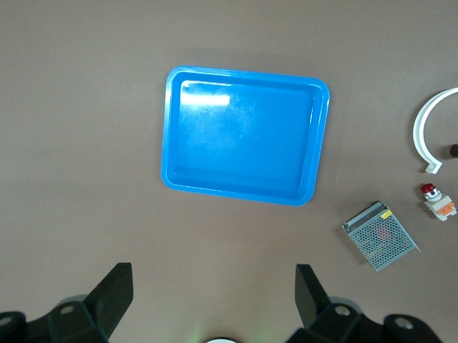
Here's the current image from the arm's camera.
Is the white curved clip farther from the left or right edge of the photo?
left
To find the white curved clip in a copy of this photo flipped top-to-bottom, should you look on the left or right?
right
